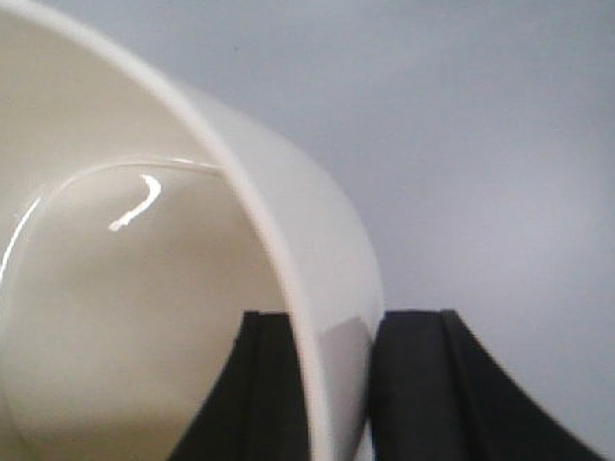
[request] Figure out whether the spot at column 372, row 79 or the spot at column 567, row 240 is nearer the camera.
[reply] the spot at column 567, row 240
[request] Find the distance between the spot at column 344, row 125 and the camera.
[reply] 1.39 meters
[request] I'd like the distance from the camera to the spot at column 270, row 34.
[reply] 1.56 meters
